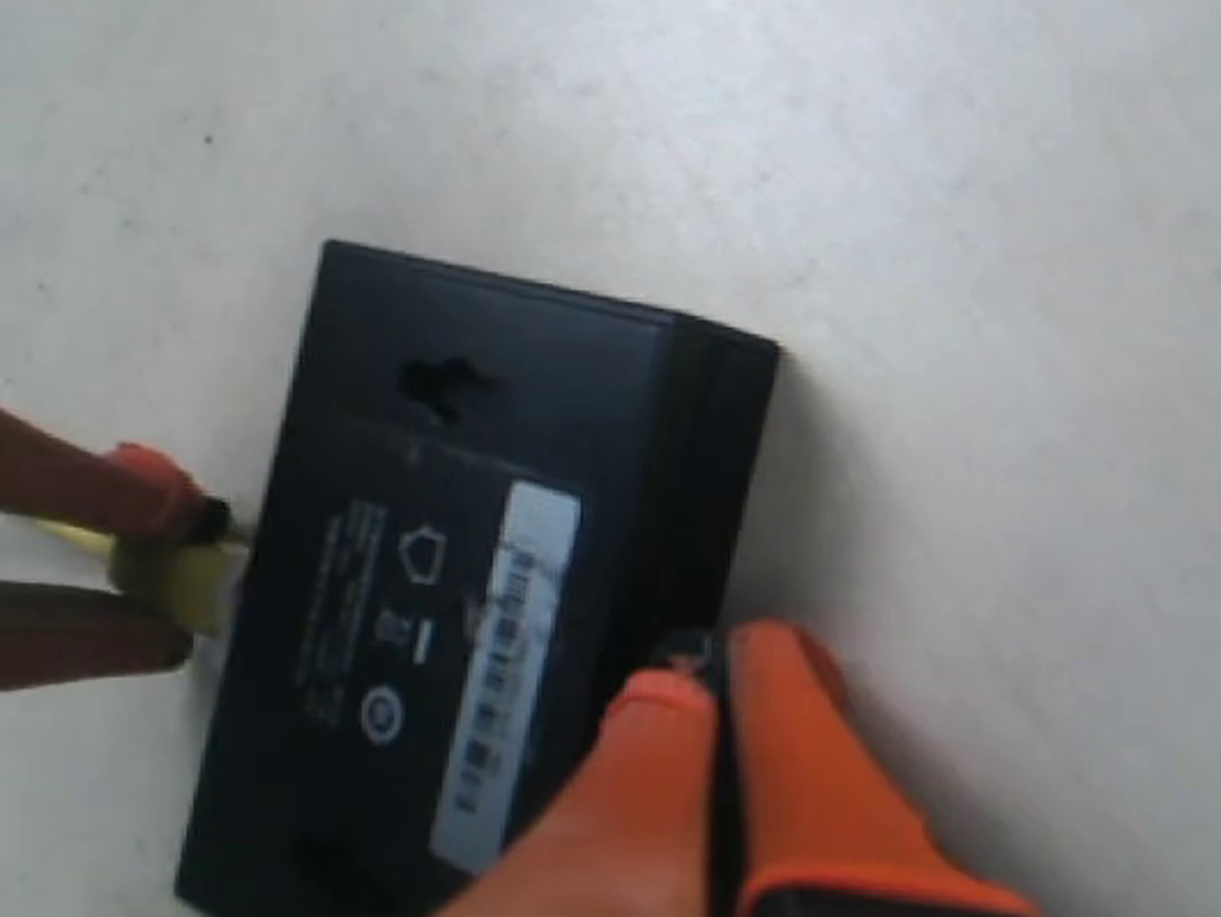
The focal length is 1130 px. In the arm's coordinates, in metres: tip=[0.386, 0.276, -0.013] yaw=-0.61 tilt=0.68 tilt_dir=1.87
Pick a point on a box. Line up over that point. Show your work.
Box: pixel (438, 593)
Going straight down, the gripper lands at: (759, 698)
Error right in the image ≈ -0.023 m
Error up in the image ≈ 0.012 m
Image right, in the arm's axes = (cos(yaw), sin(yaw)) = (cos(-0.61), sin(-0.61)) = (0.820, -0.573)
Image up, in the arm's axes = (-sin(yaw), cos(yaw)) = (0.573, 0.820)
Move = error right × image right + error up × image up = -0.023 × (0.820, -0.573) + 0.012 × (0.573, 0.820) = (-0.012, 0.023) m
New position = tip + move = (0.386, 0.276) + (-0.012, 0.023) = (0.374, 0.299) m
Length of the move = √((-0.012)² + 0.023²) = 0.026 m
Lined up already (within 0.02 m)? 0.026 ≥ 0.02, so no
